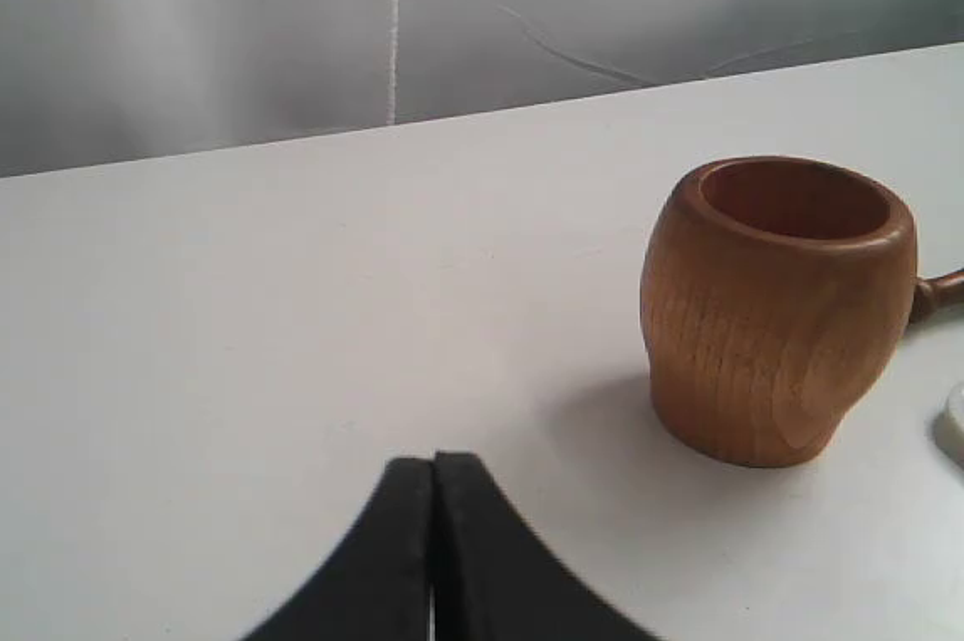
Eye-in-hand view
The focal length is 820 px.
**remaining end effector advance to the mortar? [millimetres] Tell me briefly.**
159 mm more.

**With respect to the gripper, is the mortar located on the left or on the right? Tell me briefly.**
Confirmed: right.

